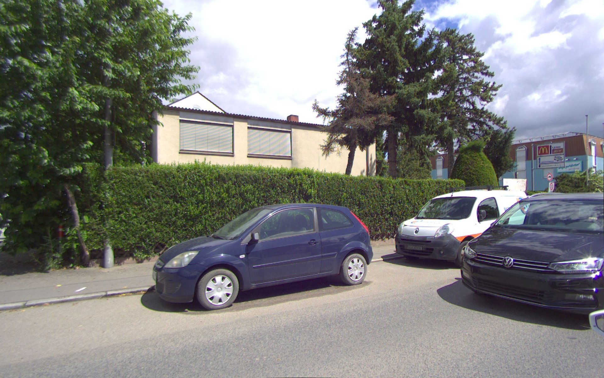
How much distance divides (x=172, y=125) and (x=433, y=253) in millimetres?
14250

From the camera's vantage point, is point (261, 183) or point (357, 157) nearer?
point (261, 183)

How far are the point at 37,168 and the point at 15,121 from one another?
4.75 feet

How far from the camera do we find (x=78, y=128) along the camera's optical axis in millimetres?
7212

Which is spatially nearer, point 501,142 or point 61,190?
point 61,190

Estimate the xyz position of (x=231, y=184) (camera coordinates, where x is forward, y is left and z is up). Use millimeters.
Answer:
(8063, 1888, 173)

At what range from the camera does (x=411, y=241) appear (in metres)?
7.53

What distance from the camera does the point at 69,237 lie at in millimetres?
6558

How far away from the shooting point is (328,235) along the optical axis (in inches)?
209

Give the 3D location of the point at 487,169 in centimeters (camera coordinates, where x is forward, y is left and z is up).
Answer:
(1478, -873, 99)

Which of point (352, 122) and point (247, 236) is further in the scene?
point (352, 122)

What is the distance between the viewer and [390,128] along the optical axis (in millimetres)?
13259

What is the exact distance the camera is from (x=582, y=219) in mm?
6496

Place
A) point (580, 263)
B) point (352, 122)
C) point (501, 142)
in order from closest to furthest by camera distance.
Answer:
point (580, 263) → point (352, 122) → point (501, 142)

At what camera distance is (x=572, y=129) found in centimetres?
4874

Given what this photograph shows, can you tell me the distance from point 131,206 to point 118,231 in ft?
1.95

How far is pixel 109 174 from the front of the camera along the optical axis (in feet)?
21.8

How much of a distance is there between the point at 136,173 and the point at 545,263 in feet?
25.3

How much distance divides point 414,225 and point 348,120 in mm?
5460

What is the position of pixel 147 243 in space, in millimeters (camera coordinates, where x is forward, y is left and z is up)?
(7206, 3659, -1174)

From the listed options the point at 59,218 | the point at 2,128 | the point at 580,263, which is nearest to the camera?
the point at 580,263

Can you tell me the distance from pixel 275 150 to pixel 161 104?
39.3 ft

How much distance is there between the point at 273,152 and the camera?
62.8 ft
